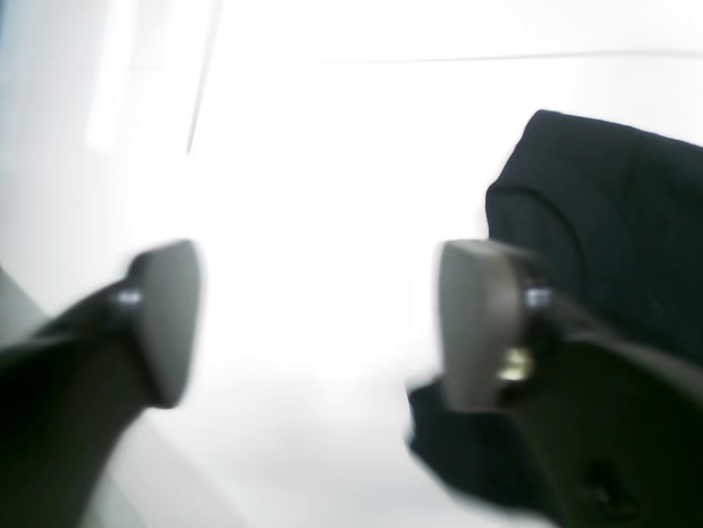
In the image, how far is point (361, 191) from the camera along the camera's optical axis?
321mm

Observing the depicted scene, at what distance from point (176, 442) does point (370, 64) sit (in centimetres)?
44.0

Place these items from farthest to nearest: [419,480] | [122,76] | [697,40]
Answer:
[122,76]
[419,480]
[697,40]

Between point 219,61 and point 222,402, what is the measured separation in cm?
37.0

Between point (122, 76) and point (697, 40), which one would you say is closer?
point (697, 40)

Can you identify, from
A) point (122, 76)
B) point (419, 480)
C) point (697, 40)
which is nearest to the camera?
point (697, 40)

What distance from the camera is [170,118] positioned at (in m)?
0.482

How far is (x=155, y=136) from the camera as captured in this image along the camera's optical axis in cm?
50.1

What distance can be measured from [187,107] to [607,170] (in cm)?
43.3

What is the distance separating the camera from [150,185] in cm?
50.7

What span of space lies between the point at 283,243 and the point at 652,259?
0.271 metres

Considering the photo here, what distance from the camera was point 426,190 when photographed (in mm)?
289

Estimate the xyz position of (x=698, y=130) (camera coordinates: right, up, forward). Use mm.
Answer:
(169, 65, 204)

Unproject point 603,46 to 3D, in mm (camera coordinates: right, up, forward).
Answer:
(138, 119, 227)

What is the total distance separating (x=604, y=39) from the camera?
22.7cm

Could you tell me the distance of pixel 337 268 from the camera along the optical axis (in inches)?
13.14

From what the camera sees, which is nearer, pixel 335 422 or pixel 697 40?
pixel 697 40

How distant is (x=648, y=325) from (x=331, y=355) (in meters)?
0.212

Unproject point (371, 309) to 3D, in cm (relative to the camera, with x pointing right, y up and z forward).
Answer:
(1.5, -3.6, 31.3)

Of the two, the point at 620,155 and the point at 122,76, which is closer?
the point at 620,155

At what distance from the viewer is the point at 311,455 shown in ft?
1.111

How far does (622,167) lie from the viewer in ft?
0.716

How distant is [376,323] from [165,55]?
439mm
